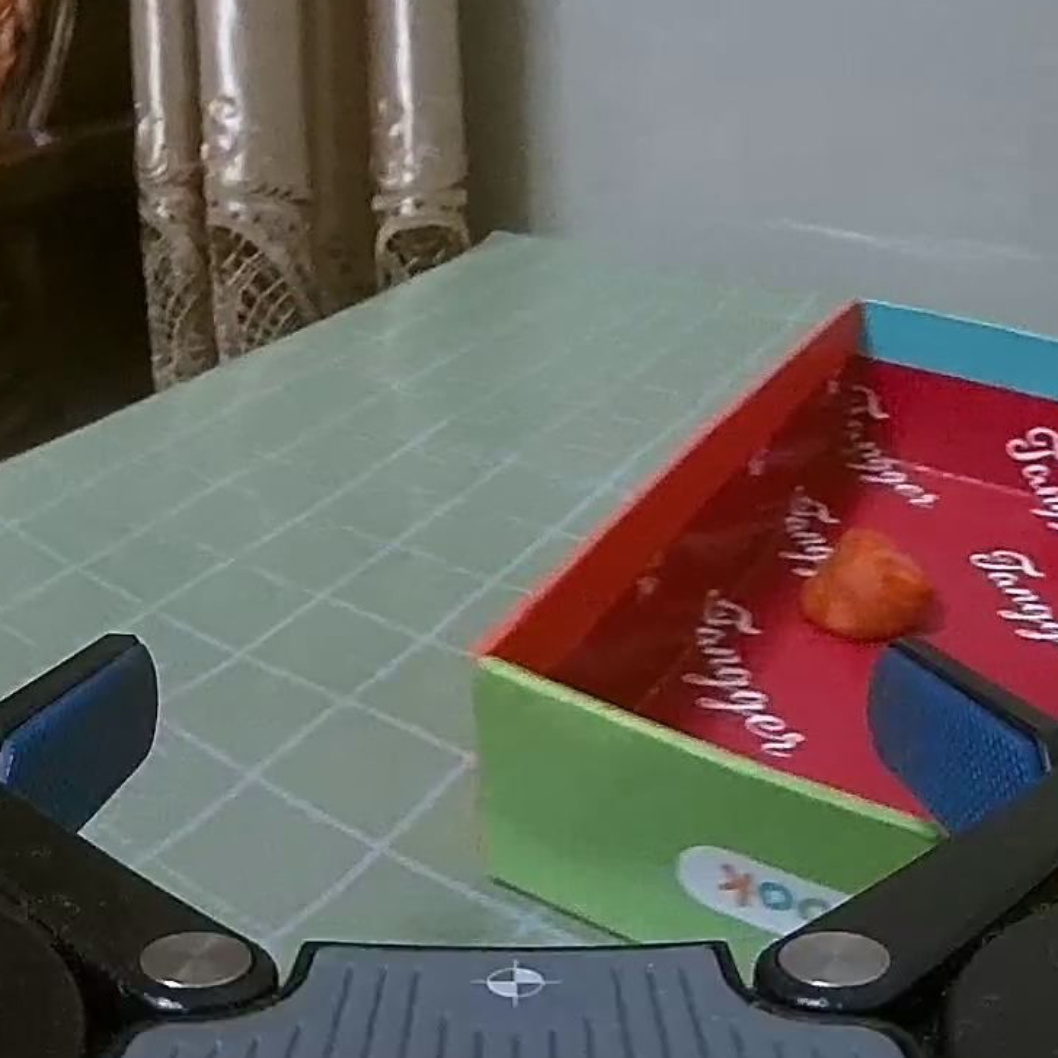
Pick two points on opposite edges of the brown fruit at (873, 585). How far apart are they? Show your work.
Actual size ≈ 2.8 cm
Edge pixels: (835, 633), (902, 550)
Apparent size = √((902 - 835)² + (633 - 550)²) = 107 px
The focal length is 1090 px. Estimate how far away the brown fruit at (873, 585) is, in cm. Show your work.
Depth = focal length · actual size / apparent size = 1090 · 2.8 / 107 = 28.5 cm
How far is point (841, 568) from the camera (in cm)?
27.5
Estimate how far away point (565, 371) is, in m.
0.45
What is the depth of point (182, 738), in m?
0.24
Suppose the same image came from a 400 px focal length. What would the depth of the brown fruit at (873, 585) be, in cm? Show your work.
Depth = focal length · actual size / apparent size = 400 · 2.8 / 107 = 10.5 cm
